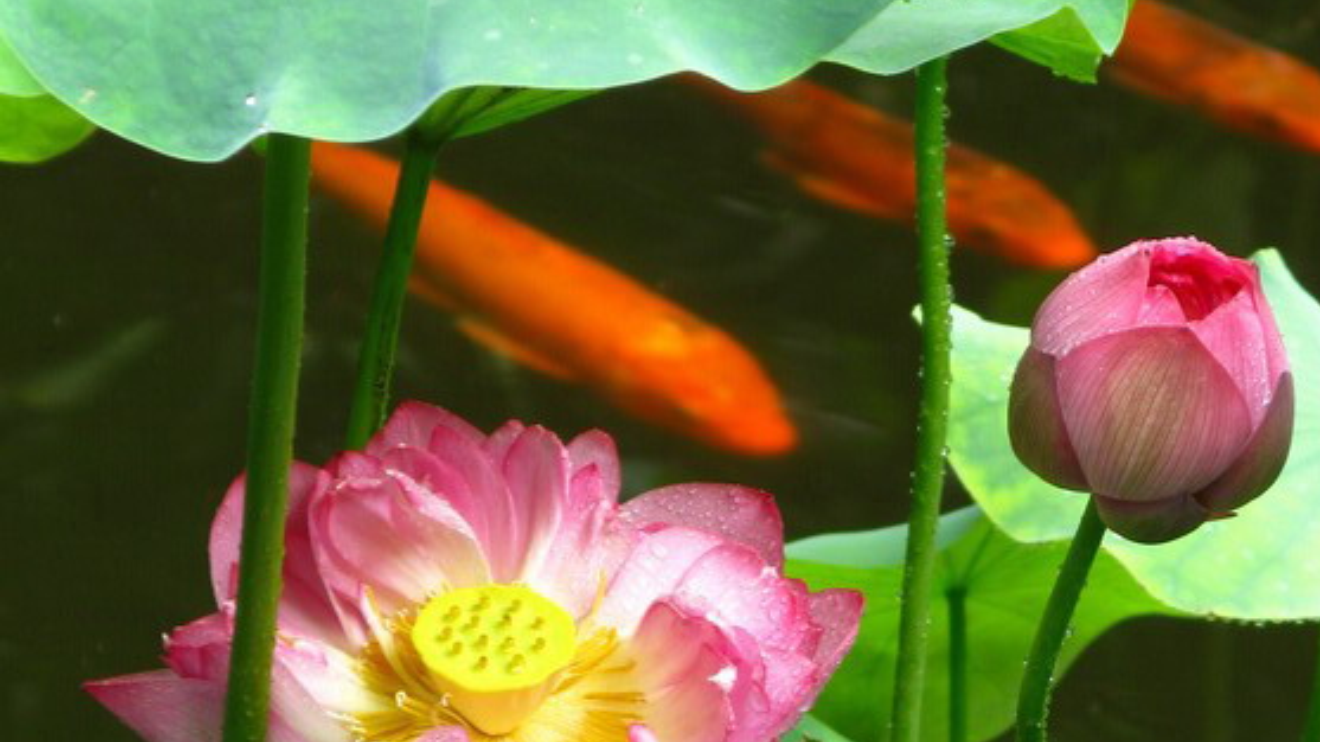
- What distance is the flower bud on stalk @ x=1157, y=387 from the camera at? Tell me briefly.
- 33.8 in, roughly.
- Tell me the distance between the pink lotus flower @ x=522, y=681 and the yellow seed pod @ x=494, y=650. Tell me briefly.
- 0.4 in
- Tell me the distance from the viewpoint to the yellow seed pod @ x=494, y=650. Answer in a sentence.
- It's about 34.4 in away.
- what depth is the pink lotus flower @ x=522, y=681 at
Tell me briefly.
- Estimated at 34.3 in.
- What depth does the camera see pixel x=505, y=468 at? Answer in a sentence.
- The depth is 35.4 in.
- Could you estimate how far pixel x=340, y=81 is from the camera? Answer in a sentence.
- I'd estimate 30.6 in.
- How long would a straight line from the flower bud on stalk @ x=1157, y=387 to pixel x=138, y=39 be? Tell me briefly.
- Around 9.9 in.
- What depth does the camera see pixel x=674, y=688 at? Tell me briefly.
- About 34.3 in from the camera.
